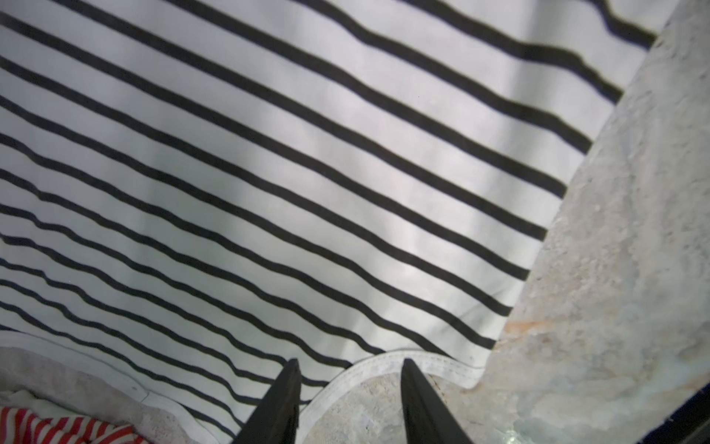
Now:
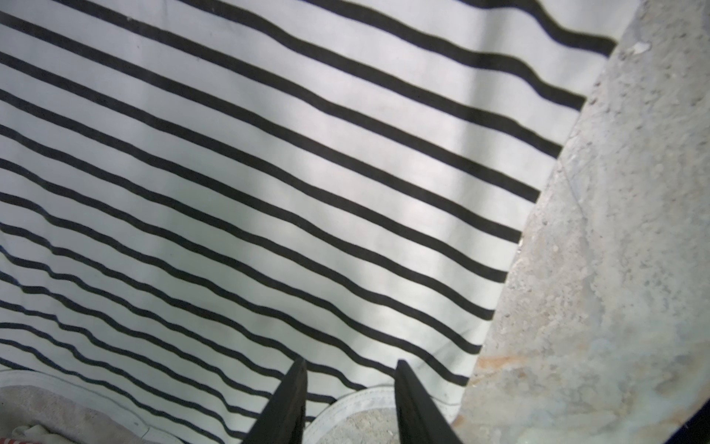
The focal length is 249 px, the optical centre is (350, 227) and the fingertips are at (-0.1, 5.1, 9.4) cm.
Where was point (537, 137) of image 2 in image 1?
[600, 79]
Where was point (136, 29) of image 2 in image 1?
out of view
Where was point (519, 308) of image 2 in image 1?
[552, 270]
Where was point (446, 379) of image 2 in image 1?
[473, 342]
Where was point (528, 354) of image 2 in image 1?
[556, 319]
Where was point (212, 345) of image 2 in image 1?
[220, 305]
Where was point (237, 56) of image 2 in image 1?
out of view
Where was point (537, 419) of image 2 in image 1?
[556, 385]
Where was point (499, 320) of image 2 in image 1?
[530, 284]
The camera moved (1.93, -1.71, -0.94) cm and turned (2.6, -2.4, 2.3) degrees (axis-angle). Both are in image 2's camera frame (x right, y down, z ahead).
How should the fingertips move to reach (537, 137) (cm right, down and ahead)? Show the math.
Match in image 1: (600, 79)
Lens distortion: small
With the camera's turn undone = (600, 79) rotated by (-2.6, 2.4, -2.3) degrees = (608, 78)
Disparity in x = 608 - 537 = 71 px
Pixels from centre = 608 - 350 = 258 px
Depth = (focal length × move right - pixels from centre × move ahead) / disparity = (249 × 1.93 - 258 × (-0.94)) / 71 = (480.57 - (-242.52)) / 71 = 723.09 / 71 = 10.2 cm
Right of the camera ≈ 7.7 cm
Down from the camera ≈ -3.4 cm
From the fingertips = (right, down, depth) - fingertips = (7.7, -3.4, 10.2) - (-0.1, 5.1, 9.4) = (7.8, -8.5, 0.8) cm
Between the fingers? no
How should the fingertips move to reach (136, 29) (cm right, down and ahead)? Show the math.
Match in image 1: out of view, so can't triangulate
Depth by eye ≈ 12.2 cm
Right of the camera ≈ -10.5 cm
Down from the camera ≈ -9.1 cm
From the fingertips = (right, down, depth) - fingertips = (-10.5, -9.1, 12.2) - (-0.1, 5.1, 9.4) = (-10.4, -14.2, 2.8) cm
Between the fingers? no
